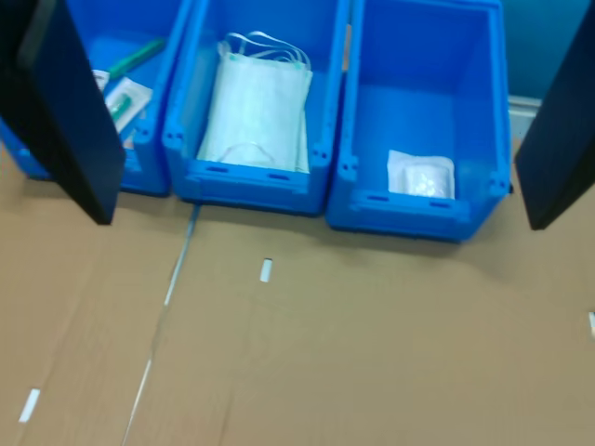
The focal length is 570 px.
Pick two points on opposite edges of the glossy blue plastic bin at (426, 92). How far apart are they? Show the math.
Physical size ≈ 15.0 cm
Edges: (344, 107), (509, 123)
Size in the image = √((509 - 344)² + (123 - 107)²) = 166 px
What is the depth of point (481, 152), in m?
0.55
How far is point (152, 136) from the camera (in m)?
0.50
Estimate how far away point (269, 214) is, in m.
0.59
